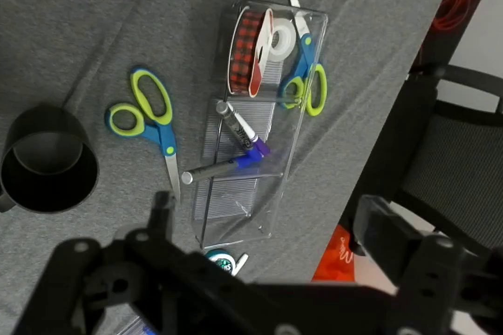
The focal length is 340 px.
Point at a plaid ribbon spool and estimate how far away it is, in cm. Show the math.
Position in the image: (251, 19)
Edge pixels: (232, 49), (254, 53)
Size in pixels = sqrt((254 - 232)**2 + (53 - 49)**2) = 22 px
Real size ~ 2.5 cm
Distance = focal length * real size / size in pixels = 340 * 2.5 / 22 = 38.6 cm
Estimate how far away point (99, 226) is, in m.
0.472
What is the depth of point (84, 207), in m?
0.450
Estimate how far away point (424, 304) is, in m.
0.080
